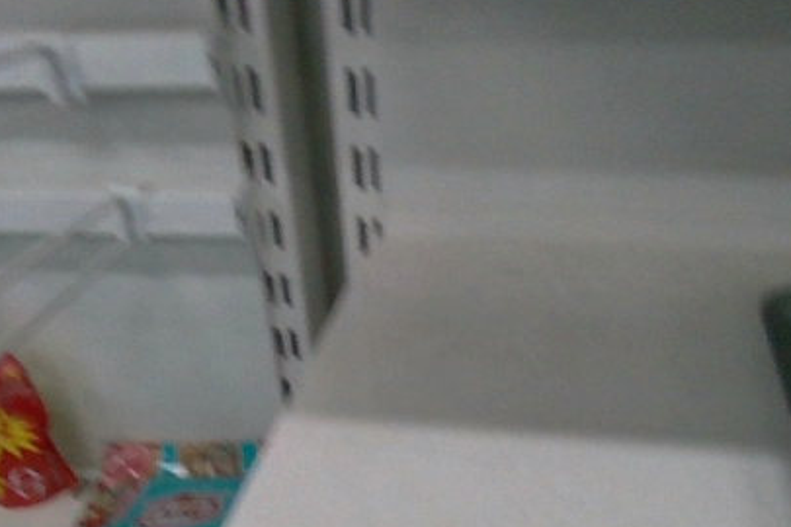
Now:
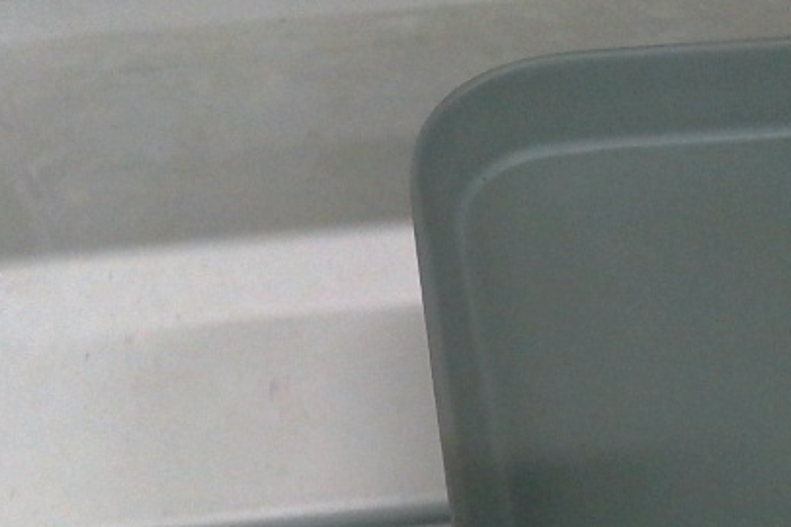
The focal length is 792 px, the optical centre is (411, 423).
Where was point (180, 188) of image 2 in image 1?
[554, 384]
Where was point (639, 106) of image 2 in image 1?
out of view
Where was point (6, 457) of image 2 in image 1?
out of view
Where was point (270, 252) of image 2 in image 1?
[642, 457]
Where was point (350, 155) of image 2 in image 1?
[705, 378]
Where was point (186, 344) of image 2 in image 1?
out of view
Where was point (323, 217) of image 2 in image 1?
[686, 433]
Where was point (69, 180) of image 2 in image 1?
[457, 361]
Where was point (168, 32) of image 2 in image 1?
[531, 244]
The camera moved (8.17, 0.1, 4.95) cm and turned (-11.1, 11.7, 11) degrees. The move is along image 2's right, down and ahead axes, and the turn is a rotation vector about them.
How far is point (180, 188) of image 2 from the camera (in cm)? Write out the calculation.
In image 1: (554, 384)
Lens distortion: small
With the camera's turn undone = (554, 384) rotated by (11.1, -11.7, -11) degrees = (368, 217)
Shift in x = 368 − 180 = 188 px
Pixels from centre = 368 − 411 = -43 px
Depth = (focal length × move right − pixels from centre × move ahead) ÷ shift = (792 × 8.17 − (-43) × 4.95) ÷ 188 = (6470.64 − (-212.85)) ÷ 188 = 6683.49 ÷ 188 = 35.6 cm
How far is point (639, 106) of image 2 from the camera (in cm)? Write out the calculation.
In image 1: out of view, so can't triangulate
Depth ≈ 15.1 cm
